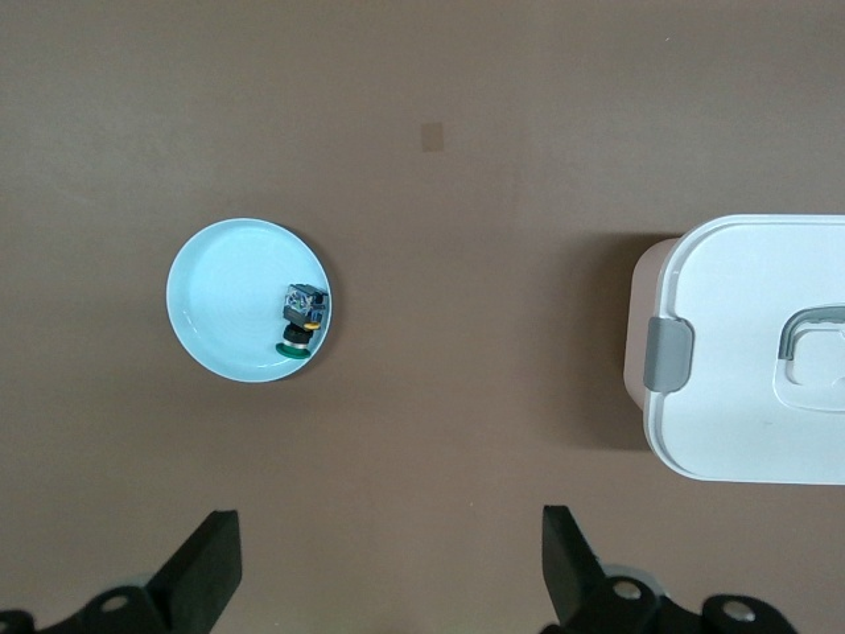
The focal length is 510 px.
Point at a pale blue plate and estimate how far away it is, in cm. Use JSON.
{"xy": [233, 271], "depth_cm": 57.9}
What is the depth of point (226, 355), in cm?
59.4
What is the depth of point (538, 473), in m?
0.619
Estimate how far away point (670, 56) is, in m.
0.529
